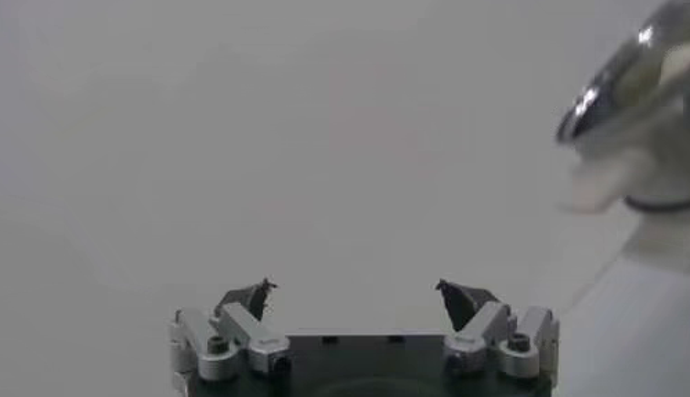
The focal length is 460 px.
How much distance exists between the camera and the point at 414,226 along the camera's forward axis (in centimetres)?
63.2

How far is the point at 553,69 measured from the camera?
0.652m

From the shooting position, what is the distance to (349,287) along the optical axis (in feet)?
2.045

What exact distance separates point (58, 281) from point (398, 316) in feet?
1.523

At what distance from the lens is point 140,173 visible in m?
0.613

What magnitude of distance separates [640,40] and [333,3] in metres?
0.391

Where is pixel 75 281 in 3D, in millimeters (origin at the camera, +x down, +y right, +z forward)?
(112, -366, 605)

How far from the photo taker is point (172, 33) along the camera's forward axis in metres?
0.618

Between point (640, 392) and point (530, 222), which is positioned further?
point (530, 222)

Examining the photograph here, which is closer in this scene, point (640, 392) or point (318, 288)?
point (640, 392)

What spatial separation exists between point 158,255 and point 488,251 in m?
0.453

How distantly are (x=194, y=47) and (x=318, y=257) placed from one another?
33.8 centimetres

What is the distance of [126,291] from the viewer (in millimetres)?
608

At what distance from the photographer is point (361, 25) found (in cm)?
64.2

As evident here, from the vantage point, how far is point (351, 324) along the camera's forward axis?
622 millimetres

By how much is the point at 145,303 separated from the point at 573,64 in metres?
0.685

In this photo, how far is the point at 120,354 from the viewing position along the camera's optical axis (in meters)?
0.605

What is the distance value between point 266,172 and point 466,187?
27.9 centimetres

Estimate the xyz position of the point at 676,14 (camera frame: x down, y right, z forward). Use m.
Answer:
(-0.155, 0.279, 0.383)

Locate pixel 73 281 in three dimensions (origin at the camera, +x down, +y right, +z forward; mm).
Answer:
(112, -368, 605)

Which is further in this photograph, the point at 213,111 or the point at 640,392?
the point at 213,111
